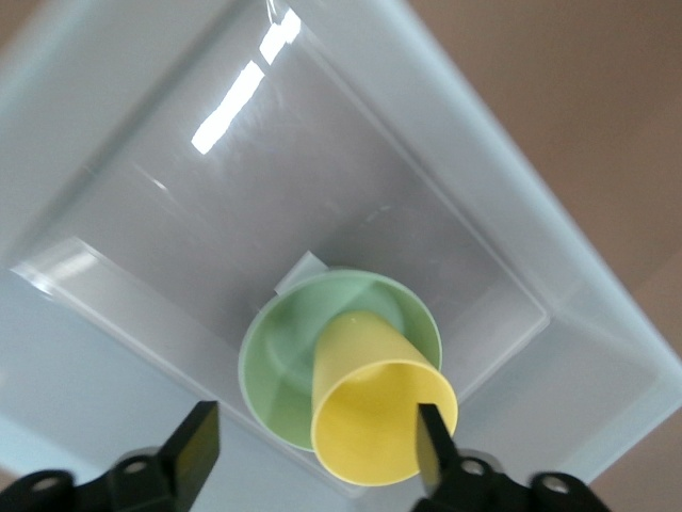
Looking through the camera, the cup located at [378, 410] is about 0.251 meters away.
The camera is separated from point [423, 479] by 0.137 meters.
Of point [413, 241] and point [406, 92], the shallower in depth is point [406, 92].
Point [134, 363] has a depth from the camera of 0.273 meters.
